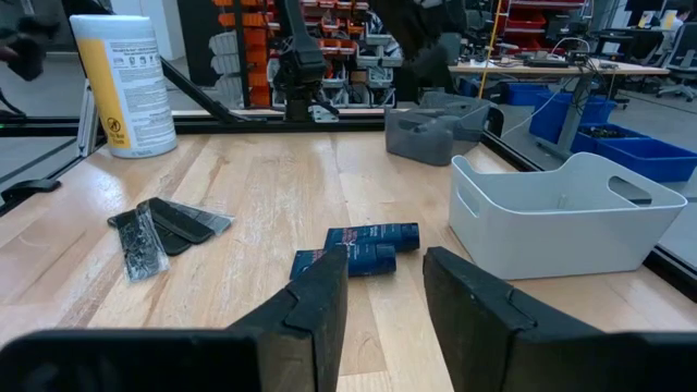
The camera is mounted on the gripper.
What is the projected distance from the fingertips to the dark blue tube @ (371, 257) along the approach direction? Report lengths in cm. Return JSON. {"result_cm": 19.7}
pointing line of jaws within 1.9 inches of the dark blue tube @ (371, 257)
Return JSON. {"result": false}
